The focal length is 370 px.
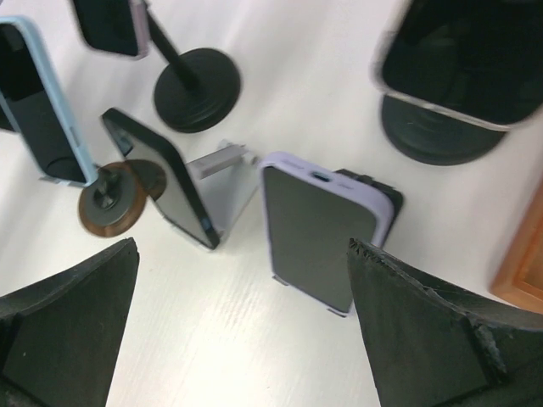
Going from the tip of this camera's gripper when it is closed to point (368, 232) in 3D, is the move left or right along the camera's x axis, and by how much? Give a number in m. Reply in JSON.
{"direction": "right", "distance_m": 0.063}

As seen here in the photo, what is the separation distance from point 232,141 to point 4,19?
8.83 inches

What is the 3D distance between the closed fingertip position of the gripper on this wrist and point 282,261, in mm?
140

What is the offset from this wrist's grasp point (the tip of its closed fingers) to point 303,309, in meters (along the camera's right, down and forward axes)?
(0.040, 0.077, 0.178)

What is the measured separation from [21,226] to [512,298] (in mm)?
522

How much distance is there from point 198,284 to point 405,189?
0.703 ft

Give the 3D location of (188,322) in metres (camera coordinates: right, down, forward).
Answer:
(-0.080, 0.115, 0.349)

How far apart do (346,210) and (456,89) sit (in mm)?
74

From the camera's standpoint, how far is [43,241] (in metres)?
0.427

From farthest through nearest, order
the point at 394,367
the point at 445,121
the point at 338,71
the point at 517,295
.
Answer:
1. the point at 338,71
2. the point at 445,121
3. the point at 517,295
4. the point at 394,367

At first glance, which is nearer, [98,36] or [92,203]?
[98,36]

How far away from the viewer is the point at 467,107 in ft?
0.563

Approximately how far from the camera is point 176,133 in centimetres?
42.8

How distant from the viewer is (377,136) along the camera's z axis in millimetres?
364

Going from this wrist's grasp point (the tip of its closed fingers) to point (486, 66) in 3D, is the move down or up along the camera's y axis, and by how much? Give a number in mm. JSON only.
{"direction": "up", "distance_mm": 73}

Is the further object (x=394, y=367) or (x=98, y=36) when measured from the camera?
(x=98, y=36)

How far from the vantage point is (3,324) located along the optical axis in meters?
0.064

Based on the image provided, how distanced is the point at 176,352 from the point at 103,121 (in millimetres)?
222

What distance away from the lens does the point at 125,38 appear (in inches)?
11.34

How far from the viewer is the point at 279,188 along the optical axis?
0.212m

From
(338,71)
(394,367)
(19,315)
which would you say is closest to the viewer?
(19,315)

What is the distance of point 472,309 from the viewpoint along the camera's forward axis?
0.263ft

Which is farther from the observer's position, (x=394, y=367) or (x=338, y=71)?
(x=338, y=71)

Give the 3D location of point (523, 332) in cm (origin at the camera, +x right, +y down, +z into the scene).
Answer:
(3.8, 2.0, 5.8)

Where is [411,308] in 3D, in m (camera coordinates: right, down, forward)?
(0.035, 0.026, 0.094)

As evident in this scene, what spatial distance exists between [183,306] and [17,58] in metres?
0.258

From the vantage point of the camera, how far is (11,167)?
0.485 meters
